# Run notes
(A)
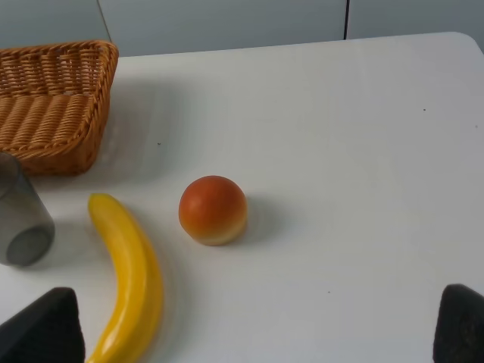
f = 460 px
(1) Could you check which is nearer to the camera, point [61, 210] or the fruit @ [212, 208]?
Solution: The fruit @ [212, 208].
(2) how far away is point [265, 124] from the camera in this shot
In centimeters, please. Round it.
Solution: Approximately 55 cm.
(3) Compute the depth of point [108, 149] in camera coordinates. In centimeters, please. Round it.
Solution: Approximately 54 cm.
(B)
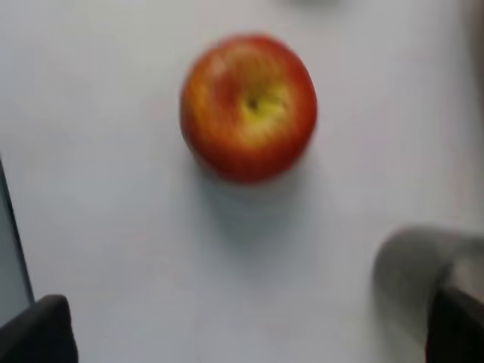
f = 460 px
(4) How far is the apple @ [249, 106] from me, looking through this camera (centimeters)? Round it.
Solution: Approximately 25 cm.
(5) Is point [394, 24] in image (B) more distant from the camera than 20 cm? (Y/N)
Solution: Y.
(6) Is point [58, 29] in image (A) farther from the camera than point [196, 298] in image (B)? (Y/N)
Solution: Y.
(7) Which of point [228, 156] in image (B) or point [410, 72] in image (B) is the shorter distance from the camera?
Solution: Point [228, 156] in image (B).
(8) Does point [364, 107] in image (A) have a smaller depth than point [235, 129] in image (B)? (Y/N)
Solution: N.
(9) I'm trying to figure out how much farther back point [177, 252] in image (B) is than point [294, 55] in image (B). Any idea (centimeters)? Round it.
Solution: Approximately 5 cm.
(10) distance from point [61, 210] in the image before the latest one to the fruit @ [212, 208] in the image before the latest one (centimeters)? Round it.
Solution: Approximately 18 cm.
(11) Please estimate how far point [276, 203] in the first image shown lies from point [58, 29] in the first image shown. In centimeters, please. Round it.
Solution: Approximately 69 cm.
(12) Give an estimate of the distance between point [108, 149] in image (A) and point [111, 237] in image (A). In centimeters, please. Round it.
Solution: Approximately 15 cm.
